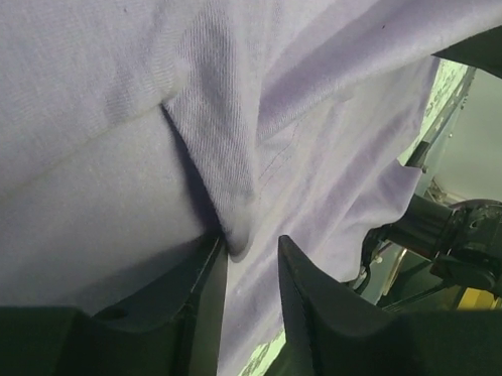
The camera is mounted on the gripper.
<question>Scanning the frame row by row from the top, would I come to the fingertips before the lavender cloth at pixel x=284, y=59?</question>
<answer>No.</answer>
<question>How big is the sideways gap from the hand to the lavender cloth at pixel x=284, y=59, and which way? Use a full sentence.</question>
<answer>The off-center distance of the lavender cloth at pixel x=284, y=59 from the gripper centerline is 1.2 cm to the right.</answer>
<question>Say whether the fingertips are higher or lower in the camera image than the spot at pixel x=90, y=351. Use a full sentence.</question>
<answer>In the camera image, the fingertips appear higher than the spot at pixel x=90, y=351.</answer>
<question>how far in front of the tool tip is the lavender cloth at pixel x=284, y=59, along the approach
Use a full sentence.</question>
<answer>The forward offset of the lavender cloth at pixel x=284, y=59 from the gripper's fingertips along the gripper's axis is 4.3 cm.</answer>
